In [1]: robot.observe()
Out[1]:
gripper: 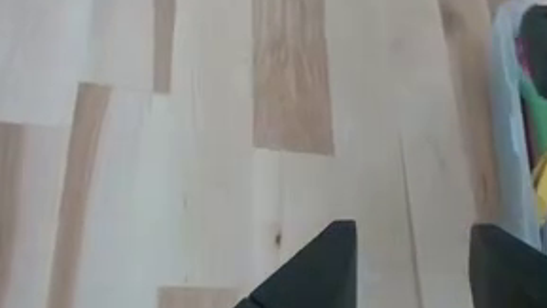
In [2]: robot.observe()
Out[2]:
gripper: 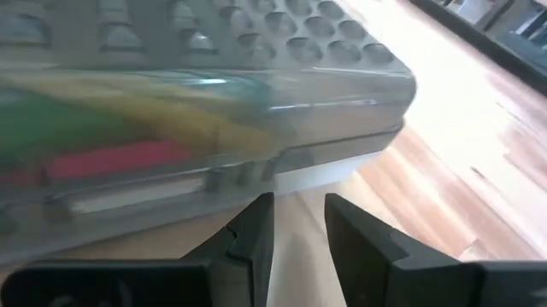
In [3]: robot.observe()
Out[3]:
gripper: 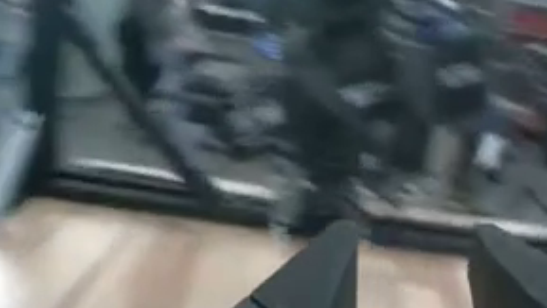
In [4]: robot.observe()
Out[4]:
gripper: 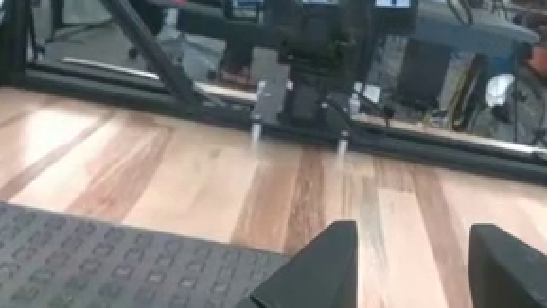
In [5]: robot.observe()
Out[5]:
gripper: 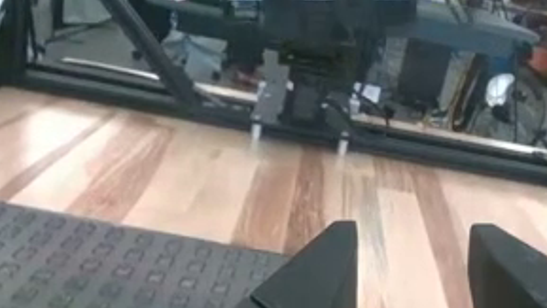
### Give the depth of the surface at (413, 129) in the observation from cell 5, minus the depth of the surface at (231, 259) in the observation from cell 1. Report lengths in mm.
540

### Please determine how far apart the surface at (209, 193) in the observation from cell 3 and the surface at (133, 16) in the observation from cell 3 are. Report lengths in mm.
3011

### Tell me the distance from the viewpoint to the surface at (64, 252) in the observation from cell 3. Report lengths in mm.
667

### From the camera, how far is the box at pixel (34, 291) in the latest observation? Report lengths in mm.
308

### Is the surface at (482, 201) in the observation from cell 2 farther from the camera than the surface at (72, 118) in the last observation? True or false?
false

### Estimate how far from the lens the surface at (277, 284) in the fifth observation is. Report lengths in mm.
81

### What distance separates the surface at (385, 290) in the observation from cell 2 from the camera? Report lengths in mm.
60

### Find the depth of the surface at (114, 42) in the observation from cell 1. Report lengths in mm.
334

